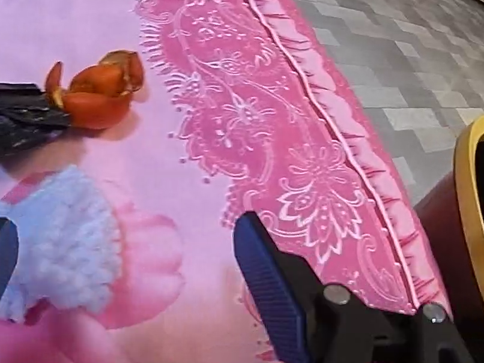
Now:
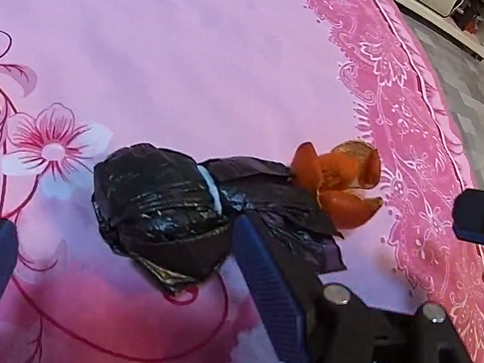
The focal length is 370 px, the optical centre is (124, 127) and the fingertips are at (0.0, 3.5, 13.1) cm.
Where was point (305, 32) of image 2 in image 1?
out of view
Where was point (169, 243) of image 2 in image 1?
out of view
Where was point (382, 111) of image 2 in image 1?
[179, 26]
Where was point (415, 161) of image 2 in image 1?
[222, 61]
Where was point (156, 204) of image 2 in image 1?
out of view
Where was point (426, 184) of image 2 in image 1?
[235, 79]
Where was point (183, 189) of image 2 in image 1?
out of view
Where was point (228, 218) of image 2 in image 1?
out of view
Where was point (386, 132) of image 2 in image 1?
[181, 43]
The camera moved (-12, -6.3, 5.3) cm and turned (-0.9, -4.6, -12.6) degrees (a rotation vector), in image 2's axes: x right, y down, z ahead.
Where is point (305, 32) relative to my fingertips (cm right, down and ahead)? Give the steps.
Match in image 1: out of view, so can't triangulate
Depth by eye ≈ 29.0 cm
Right of the camera ≈ 16.0 cm
Down from the camera ≈ -8.4 cm
From the fingertips = (right, down, depth) - fingertips = (16.0, -8.4, 29.0) - (0.0, 3.5, 13.1) = (16.0, -11.9, 15.9) cm
Would the fingertips close on that exact spot? no
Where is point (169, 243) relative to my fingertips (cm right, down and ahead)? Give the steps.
Match in image 1: out of view, so can't triangulate
Depth by eye ≈ 14.7 cm
Right of the camera ≈ 1.8 cm
Down from the camera ≈ 4.8 cm
From the fingertips = (right, down, depth) - fingertips = (1.8, 4.8, 14.7) - (0.0, 3.5, 13.1) = (1.8, 1.3, 1.6) cm
Would the fingertips close on that exact spot? maybe
